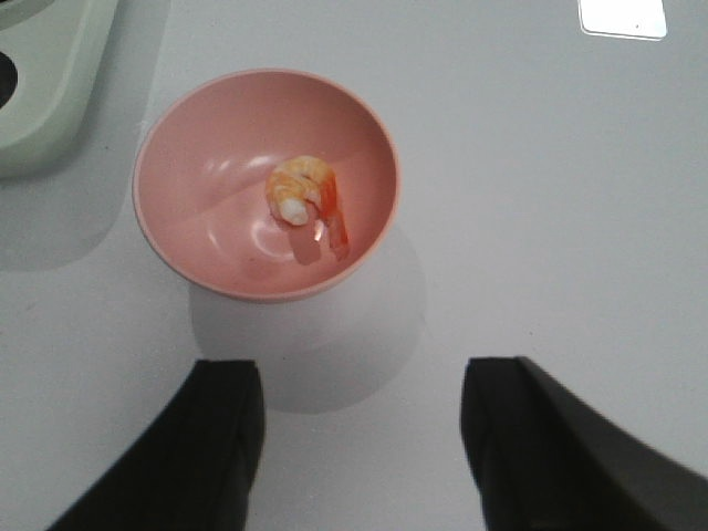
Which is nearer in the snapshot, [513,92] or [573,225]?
[573,225]

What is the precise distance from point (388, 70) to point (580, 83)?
13.4cm

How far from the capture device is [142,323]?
1.009 feet

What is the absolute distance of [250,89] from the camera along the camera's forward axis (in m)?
0.30

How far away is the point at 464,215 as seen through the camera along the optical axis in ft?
1.12

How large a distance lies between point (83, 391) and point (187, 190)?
0.12 meters

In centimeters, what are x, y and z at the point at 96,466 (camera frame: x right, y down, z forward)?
(-12.9, 10.8, 27.9)

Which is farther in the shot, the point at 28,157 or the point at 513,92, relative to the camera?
the point at 513,92

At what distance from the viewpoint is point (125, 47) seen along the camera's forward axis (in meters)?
0.38

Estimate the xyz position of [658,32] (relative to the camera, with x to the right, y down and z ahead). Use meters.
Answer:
(0.228, -0.163, 0.406)

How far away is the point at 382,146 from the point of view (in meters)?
0.29

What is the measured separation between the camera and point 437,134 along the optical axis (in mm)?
363

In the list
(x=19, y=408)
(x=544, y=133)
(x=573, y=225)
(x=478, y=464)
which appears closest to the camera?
(x=478, y=464)

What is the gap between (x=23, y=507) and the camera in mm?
270

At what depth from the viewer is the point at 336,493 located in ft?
0.92

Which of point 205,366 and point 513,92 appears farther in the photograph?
point 513,92

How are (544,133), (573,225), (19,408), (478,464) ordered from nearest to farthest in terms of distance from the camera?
(478,464), (19,408), (573,225), (544,133)

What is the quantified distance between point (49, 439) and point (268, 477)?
114mm

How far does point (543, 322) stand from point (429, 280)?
0.07 m

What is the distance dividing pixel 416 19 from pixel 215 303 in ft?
0.83

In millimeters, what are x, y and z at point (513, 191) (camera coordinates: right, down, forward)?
(104, -39, 349)

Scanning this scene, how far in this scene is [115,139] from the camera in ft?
1.15

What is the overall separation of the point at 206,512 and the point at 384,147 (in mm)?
239
